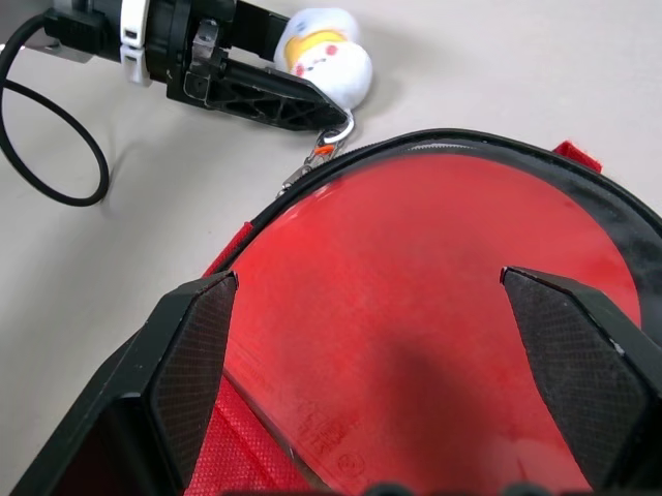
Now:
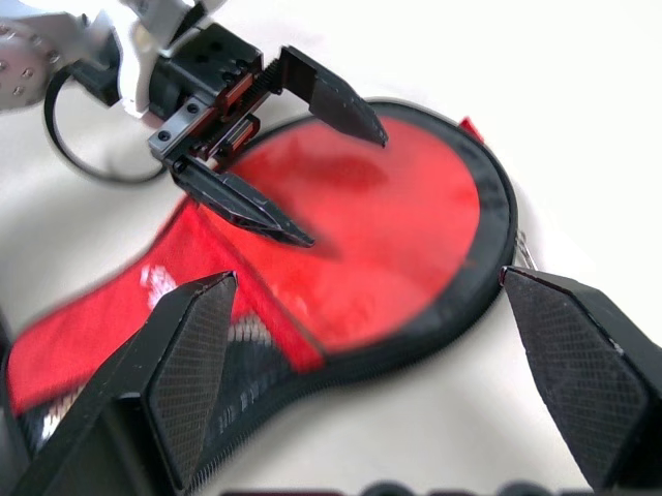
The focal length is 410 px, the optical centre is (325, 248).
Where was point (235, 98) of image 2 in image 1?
moved
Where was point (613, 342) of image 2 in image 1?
on the gripper
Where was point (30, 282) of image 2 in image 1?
[21, 425]
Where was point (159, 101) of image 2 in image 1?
moved
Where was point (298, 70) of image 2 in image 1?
moved
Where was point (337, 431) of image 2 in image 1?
out of view
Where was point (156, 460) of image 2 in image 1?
on the gripper
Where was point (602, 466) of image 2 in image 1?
on the gripper
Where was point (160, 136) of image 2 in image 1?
moved
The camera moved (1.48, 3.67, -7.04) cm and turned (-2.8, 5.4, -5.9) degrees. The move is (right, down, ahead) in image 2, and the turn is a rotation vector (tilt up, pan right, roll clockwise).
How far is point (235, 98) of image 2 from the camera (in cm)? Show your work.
Match in image 1: it moved, so can't triangulate
Estimated depth ~ 20.2 cm
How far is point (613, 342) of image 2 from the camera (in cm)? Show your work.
Match in image 1: it moves with the camera, so can't triangulate
Estimated depth ~ 6.5 cm
